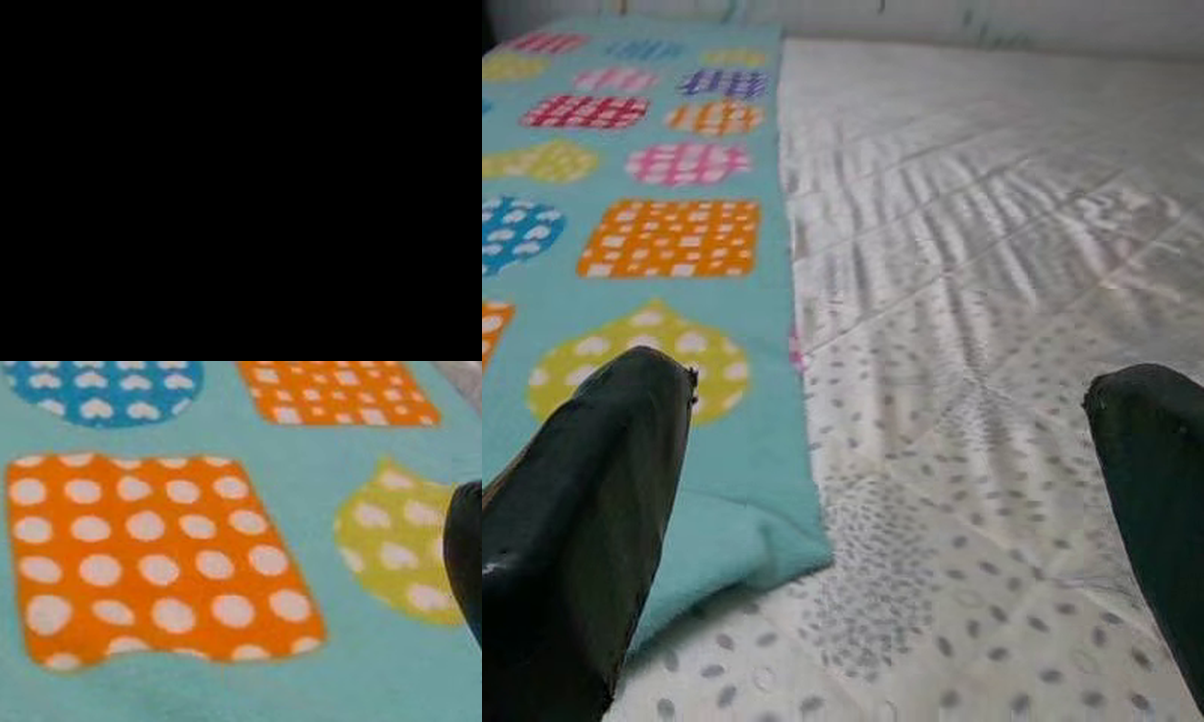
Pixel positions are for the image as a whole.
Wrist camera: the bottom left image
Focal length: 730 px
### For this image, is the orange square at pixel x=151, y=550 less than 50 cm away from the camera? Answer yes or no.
Yes.

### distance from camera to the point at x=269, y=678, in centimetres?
Approx. 31.5 cm.

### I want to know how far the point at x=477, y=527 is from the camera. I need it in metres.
Approx. 0.098 m.

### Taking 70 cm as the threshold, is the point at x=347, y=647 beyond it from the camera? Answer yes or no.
No.

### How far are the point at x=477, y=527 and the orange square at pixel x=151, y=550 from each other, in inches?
Approx. 10.6 in.

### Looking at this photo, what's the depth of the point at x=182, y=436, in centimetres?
Approx. 43.3 cm.

